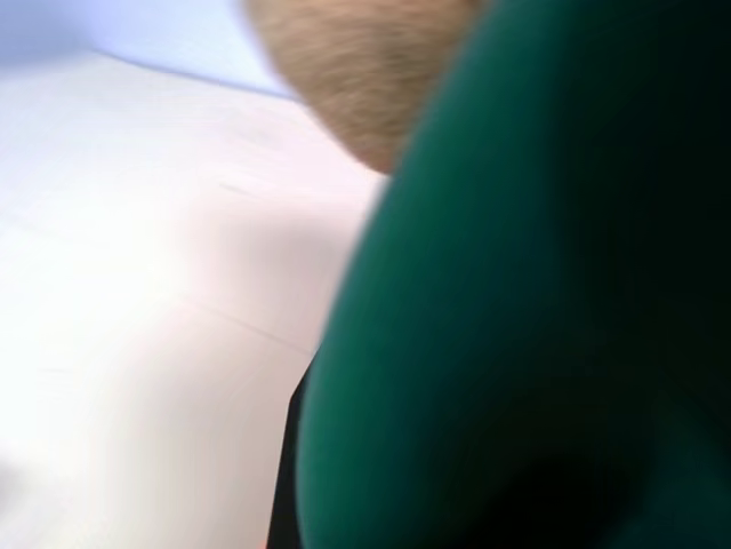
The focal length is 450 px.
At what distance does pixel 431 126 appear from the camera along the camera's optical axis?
7.7 centimetres

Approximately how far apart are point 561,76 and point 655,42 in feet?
0.051

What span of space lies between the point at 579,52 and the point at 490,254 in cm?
3.5

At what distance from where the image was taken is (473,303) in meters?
0.076

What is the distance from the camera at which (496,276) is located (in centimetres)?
7.5

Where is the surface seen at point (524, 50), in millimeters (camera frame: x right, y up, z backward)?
(27, 36, -72)

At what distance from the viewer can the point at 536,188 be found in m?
0.076

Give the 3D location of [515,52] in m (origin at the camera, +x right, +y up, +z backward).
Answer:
(0.025, 0.036, -0.073)

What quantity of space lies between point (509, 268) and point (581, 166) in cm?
2.3

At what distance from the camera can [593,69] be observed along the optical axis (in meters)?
0.073

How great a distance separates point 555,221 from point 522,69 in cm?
2.6

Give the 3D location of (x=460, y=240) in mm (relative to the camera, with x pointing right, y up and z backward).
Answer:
(17, 6, -76)

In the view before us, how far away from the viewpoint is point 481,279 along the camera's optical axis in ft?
0.247

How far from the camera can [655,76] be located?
0.074 metres

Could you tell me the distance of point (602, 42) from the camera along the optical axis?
72 mm

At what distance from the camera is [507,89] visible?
7.3 centimetres

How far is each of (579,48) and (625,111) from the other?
1.4 centimetres
